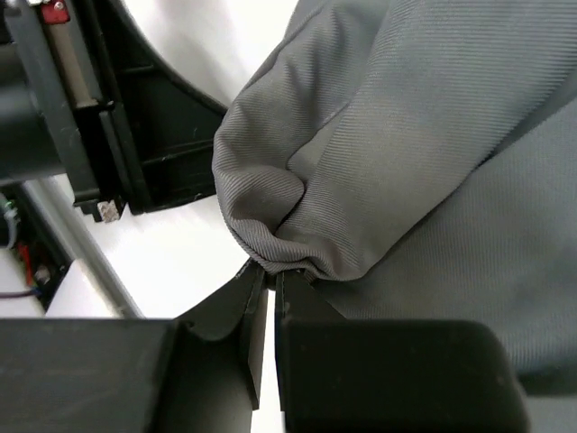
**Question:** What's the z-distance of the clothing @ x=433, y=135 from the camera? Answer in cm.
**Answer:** 14.6 centimeters

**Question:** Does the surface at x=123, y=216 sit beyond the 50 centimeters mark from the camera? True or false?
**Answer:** False

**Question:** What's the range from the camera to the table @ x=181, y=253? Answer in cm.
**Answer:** 27.7 centimeters

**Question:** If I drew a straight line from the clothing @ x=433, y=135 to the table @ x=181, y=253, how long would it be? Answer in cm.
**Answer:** 20.4 centimeters

